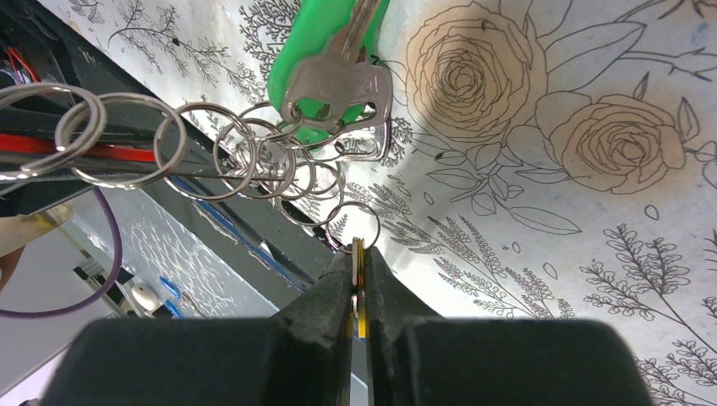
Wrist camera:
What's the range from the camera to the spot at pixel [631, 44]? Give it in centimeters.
7.7 cm
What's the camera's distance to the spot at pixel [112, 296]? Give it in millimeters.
1941 mm
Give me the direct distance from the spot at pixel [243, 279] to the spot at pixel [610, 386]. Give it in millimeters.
295 mm
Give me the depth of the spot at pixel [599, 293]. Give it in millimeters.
116 mm
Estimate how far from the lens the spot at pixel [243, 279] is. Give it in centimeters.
29.7 cm
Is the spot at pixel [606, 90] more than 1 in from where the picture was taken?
yes
